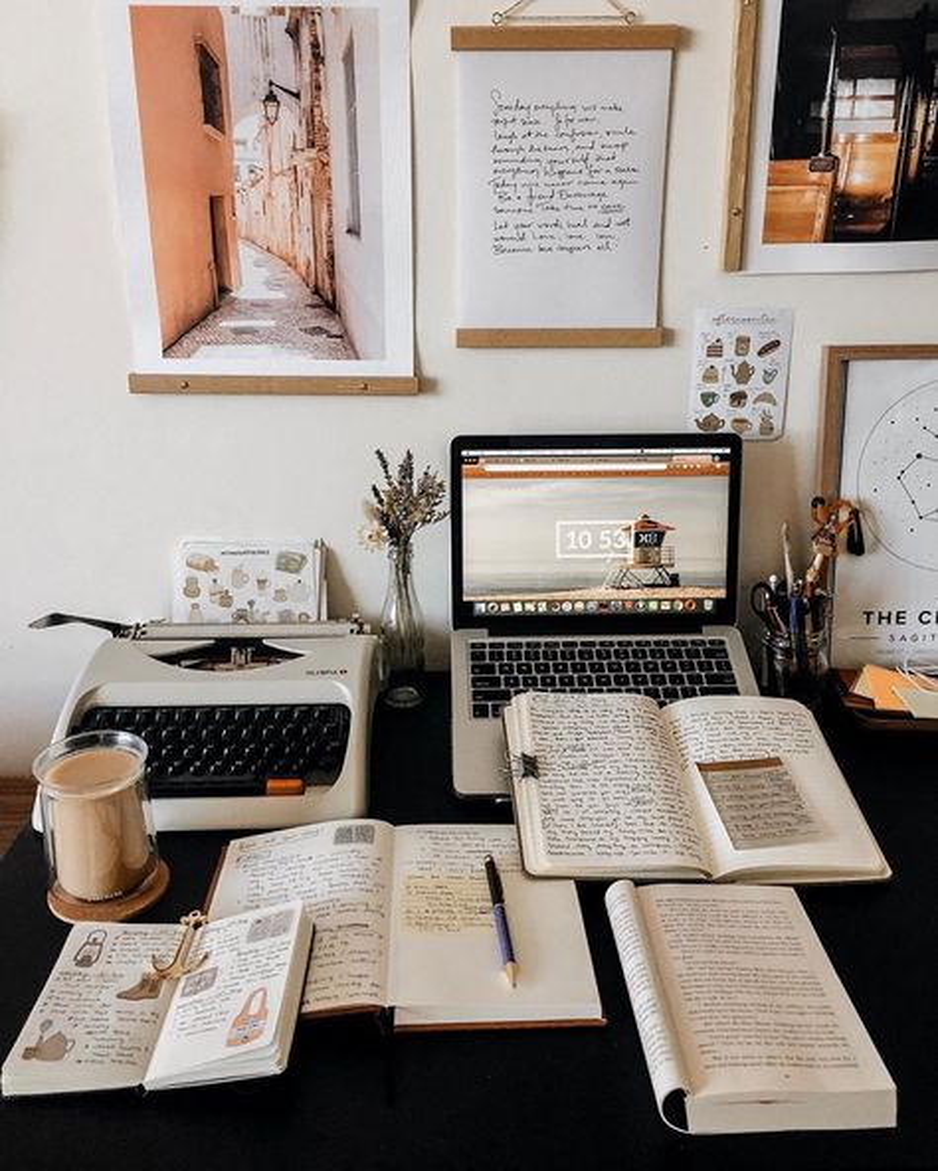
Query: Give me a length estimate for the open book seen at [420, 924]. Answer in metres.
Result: around 0.31 m
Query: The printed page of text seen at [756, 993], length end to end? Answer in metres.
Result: around 0.21 m
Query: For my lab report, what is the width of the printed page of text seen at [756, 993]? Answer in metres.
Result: around 0.13 m
